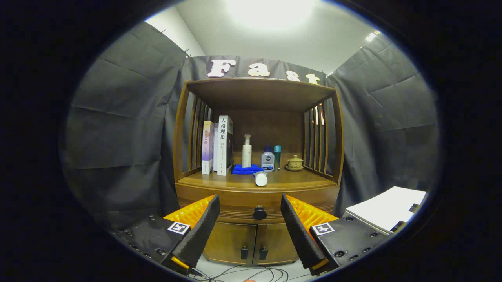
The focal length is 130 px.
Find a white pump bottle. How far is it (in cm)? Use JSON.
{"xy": [246, 147], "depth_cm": 60.0}
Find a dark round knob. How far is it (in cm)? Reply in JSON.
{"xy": [260, 214], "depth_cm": 30.5}
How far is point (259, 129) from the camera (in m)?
0.72
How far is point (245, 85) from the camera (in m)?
0.43
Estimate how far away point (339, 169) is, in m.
0.36
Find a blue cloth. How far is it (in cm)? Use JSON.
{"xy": [239, 170], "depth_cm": 53.0}
